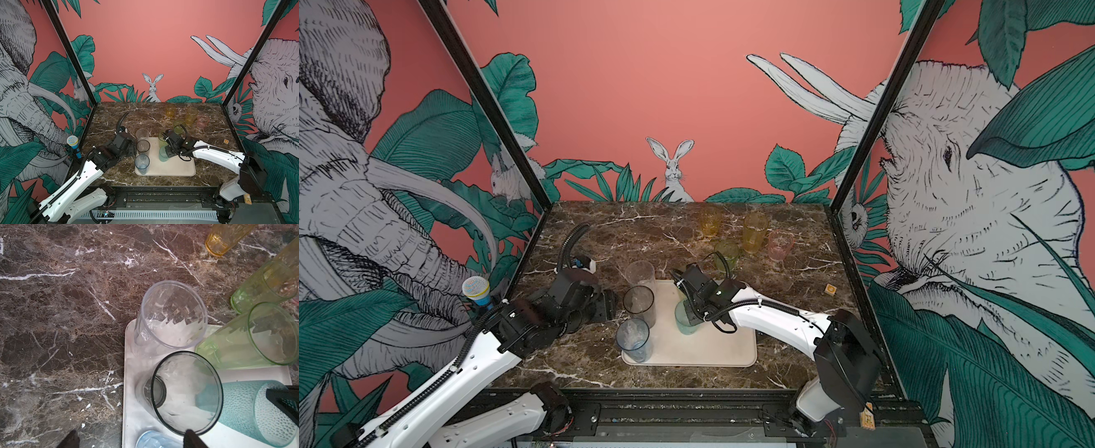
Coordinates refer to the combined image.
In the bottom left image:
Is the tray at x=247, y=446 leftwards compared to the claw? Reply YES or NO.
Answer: NO
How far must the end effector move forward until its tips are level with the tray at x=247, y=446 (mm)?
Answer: 130
